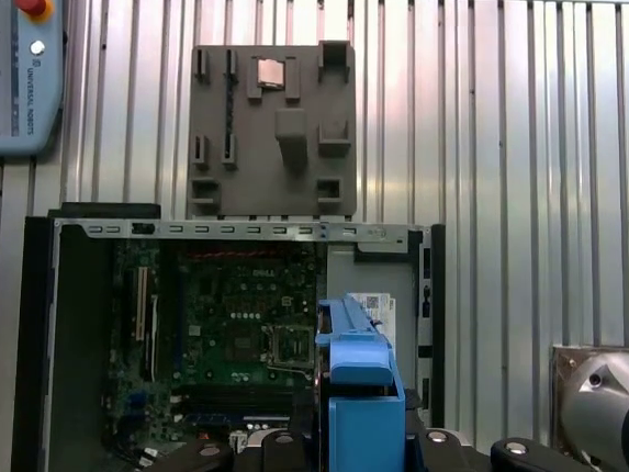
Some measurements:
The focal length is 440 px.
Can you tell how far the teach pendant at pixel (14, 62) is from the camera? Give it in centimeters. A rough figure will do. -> It's 53 centimeters away.
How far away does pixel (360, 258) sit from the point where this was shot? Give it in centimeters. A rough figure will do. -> Depth: 39 centimeters.
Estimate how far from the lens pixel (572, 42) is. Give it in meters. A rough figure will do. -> Somewhere near 0.57 meters.
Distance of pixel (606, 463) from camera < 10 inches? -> no
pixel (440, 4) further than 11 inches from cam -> yes
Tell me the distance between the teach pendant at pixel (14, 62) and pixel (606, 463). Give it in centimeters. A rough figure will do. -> That's roughly 84 centimeters.
